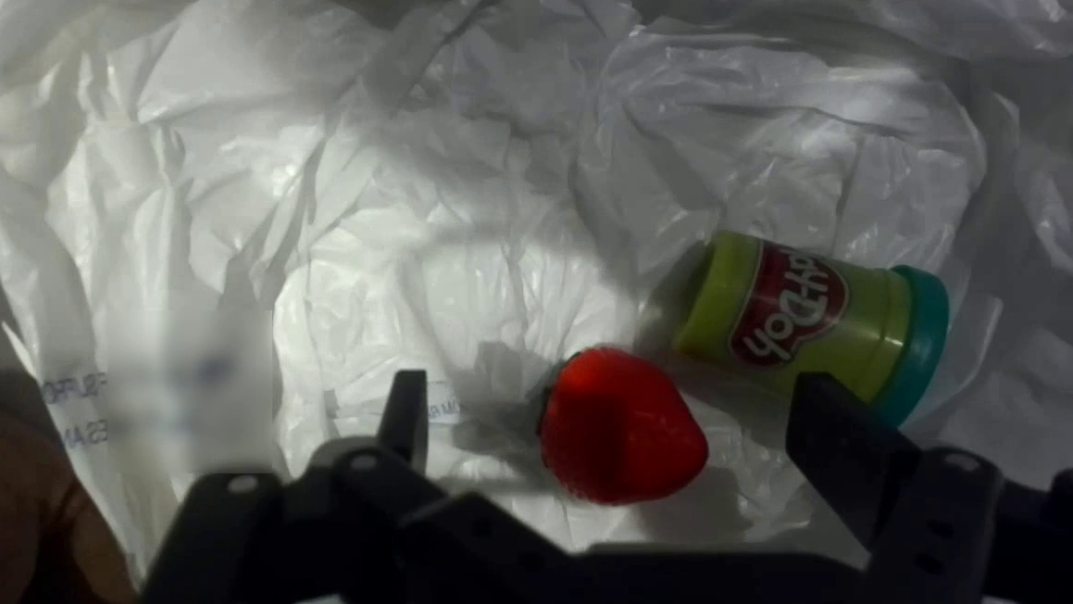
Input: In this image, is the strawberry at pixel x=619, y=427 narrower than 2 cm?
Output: no
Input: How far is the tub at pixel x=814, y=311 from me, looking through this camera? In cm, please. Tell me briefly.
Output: Close to 17.1 cm.
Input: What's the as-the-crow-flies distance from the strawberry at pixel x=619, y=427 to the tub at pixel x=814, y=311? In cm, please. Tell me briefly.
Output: Best guess: 5.7 cm.
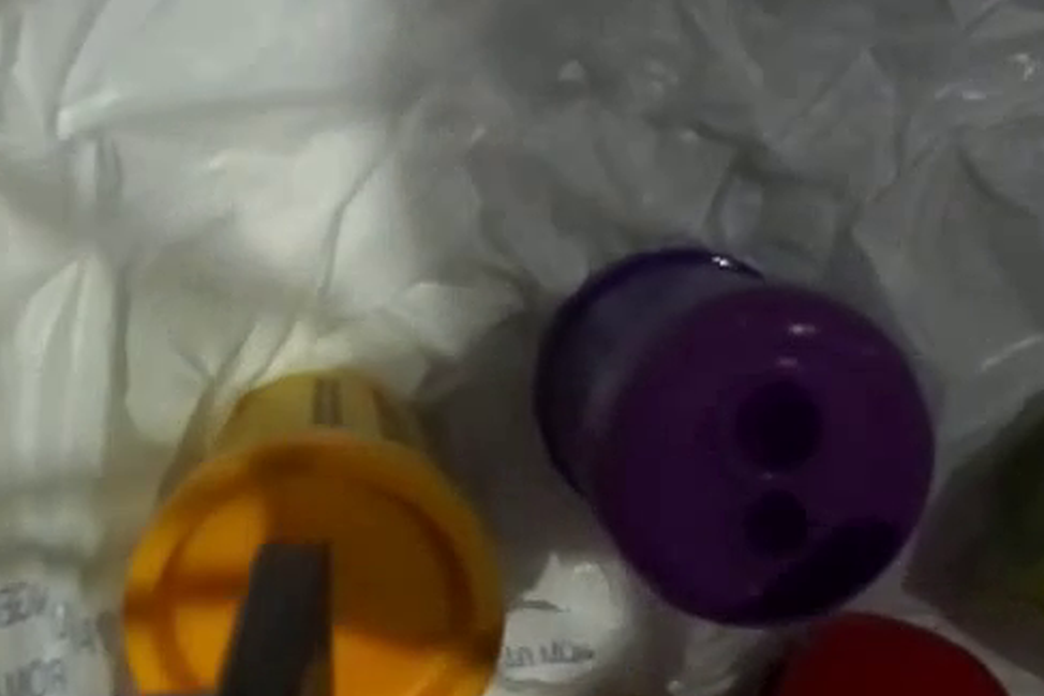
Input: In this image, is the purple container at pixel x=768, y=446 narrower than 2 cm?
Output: no
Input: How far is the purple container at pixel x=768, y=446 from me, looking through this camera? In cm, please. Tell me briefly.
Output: Close to 19.7 cm.
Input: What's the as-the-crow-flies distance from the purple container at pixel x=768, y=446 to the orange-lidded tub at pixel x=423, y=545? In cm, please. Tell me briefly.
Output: Best guess: 4.8 cm.
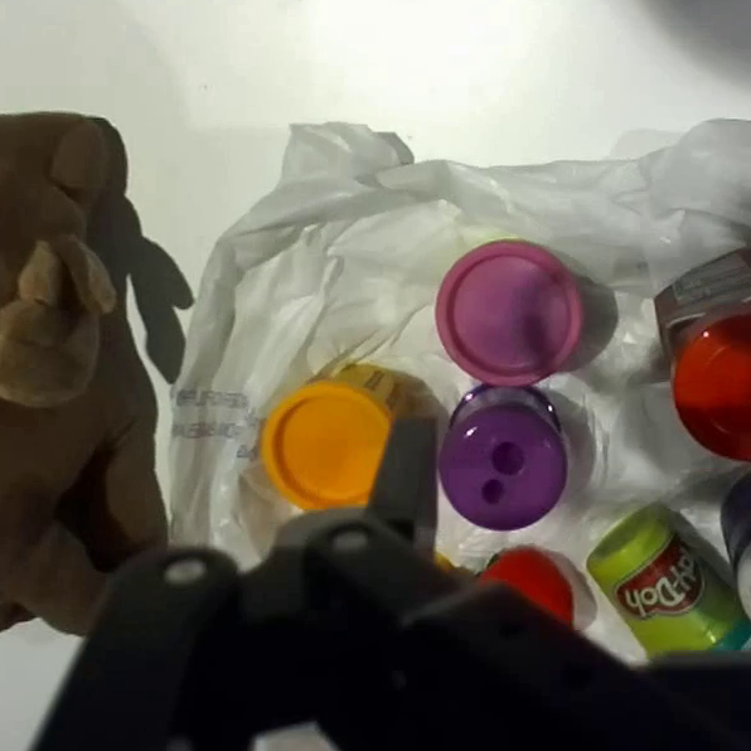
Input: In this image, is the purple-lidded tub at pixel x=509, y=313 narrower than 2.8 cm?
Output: no
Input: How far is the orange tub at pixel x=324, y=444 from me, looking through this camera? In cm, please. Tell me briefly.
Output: Close to 33.7 cm.
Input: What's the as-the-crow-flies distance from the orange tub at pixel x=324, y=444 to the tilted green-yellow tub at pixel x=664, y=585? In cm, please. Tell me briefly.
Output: Best guess: 13.7 cm.
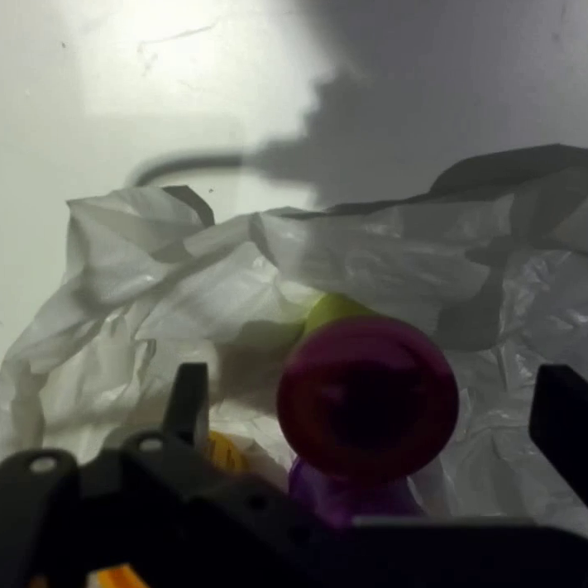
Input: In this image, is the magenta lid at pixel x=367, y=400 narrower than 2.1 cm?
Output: no
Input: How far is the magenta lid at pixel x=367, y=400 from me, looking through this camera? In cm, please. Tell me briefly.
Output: Close to 16.8 cm.
